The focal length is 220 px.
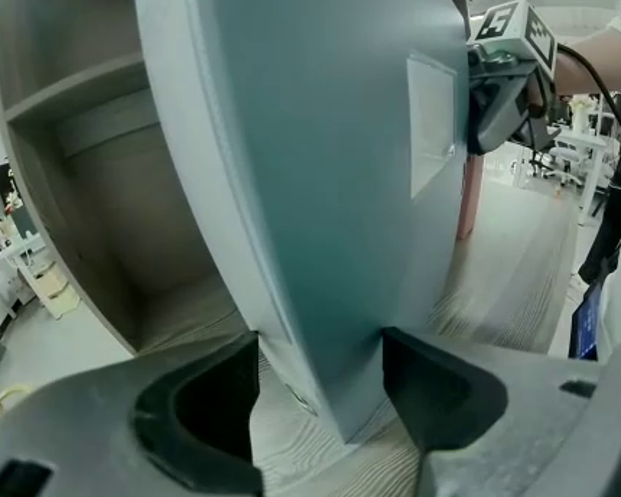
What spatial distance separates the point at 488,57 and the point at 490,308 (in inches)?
11.91

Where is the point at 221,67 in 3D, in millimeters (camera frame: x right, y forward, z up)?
(-16, 28, 31)

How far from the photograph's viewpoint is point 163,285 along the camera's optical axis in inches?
14.61

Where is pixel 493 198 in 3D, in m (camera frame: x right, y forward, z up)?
(0.477, 0.456, 0.119)

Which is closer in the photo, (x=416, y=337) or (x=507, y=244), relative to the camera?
(x=416, y=337)

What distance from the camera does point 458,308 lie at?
0.252 metres

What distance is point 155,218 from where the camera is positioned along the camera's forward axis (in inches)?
12.61

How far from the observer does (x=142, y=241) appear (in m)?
0.322

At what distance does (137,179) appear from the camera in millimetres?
280

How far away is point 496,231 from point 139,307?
2.255ft

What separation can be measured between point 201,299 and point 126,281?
0.145m

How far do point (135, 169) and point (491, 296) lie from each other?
555mm

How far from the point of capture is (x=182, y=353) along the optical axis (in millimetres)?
60

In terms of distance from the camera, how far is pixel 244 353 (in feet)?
0.246

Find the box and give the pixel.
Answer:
(315, 117)

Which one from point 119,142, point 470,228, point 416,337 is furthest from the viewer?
point 470,228

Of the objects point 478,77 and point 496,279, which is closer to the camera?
point 478,77

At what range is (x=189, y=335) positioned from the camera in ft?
0.945
